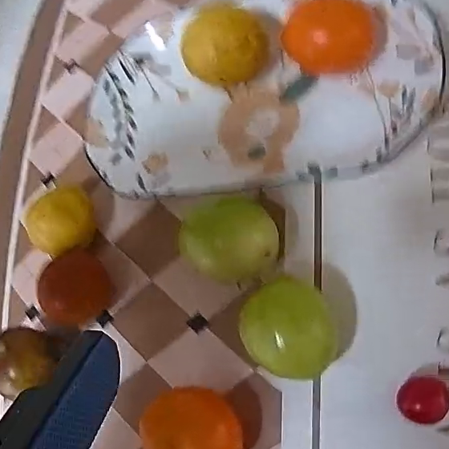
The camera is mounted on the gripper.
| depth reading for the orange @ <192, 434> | 261 mm |
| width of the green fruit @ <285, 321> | 58 mm |
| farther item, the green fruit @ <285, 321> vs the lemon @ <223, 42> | the lemon |
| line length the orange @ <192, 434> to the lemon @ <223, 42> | 246 mm |
